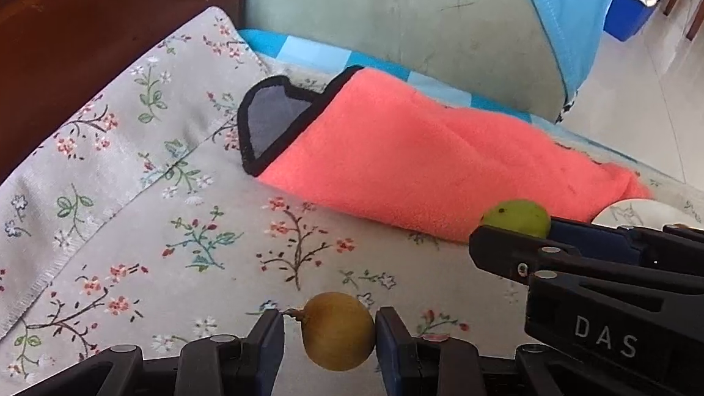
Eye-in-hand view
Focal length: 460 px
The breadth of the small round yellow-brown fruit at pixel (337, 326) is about 2.4 centimetres.
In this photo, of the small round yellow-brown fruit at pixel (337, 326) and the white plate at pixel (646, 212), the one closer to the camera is the small round yellow-brown fruit.
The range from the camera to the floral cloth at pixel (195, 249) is 23.1 centimetres.
